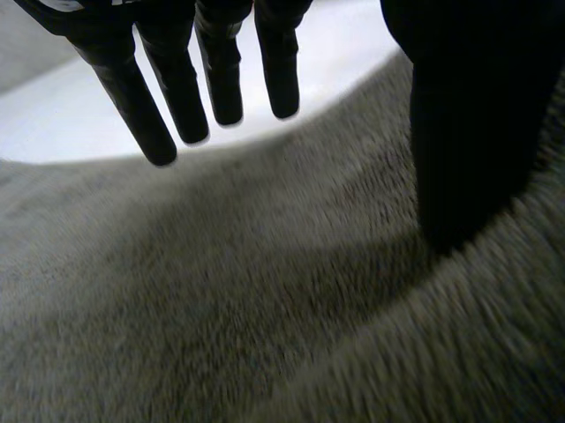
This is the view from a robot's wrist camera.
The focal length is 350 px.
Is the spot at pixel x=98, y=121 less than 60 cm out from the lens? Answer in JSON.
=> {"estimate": true}
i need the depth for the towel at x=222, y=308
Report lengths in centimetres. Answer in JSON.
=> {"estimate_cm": 11.5}
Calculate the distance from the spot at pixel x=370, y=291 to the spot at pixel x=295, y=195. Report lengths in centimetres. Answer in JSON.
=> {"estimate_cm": 5.8}
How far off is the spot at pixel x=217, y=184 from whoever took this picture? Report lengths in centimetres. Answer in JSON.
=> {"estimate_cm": 17.1}
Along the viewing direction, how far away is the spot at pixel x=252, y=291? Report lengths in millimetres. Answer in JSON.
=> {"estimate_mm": 117}
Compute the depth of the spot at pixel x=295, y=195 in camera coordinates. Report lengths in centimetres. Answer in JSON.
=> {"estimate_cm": 14.9}
